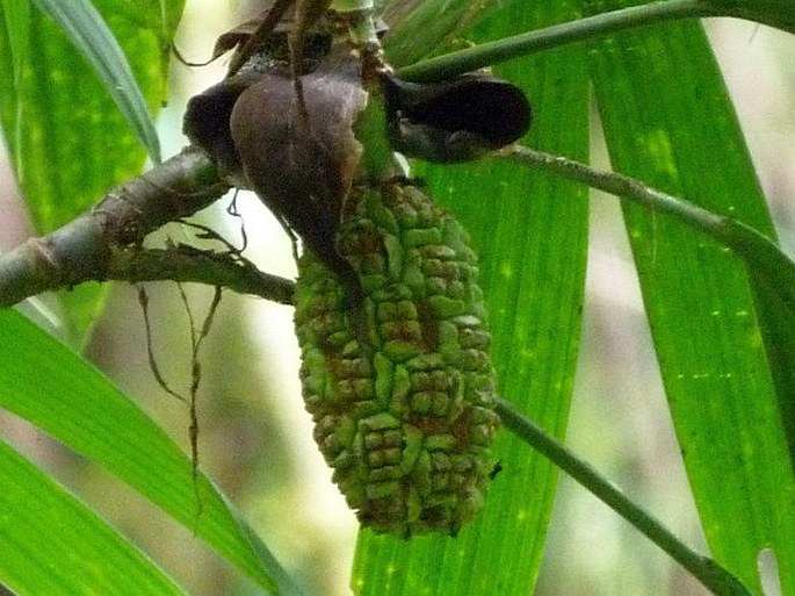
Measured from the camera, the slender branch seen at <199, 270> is 38.9 centimeters away.
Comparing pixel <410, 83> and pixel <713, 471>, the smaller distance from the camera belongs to pixel <410, 83>.
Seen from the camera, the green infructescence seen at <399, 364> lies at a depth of 35.4 centimeters.
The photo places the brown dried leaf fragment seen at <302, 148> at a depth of 33.5 centimeters.
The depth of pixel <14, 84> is 46.3 centimeters.
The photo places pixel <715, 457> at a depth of 48.1 centimeters.
